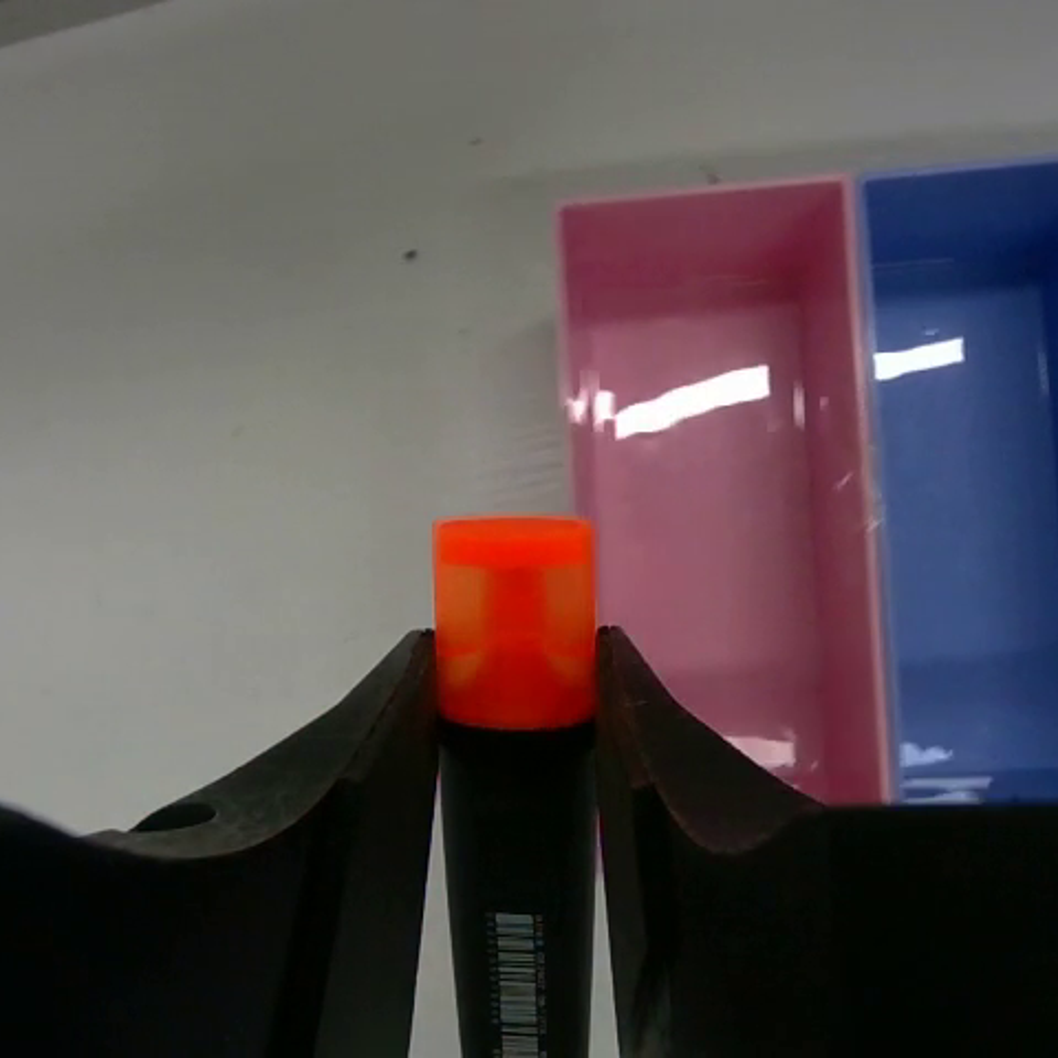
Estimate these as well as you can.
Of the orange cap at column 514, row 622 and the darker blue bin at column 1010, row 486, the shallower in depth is the orange cap.
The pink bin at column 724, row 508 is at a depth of 28 cm.
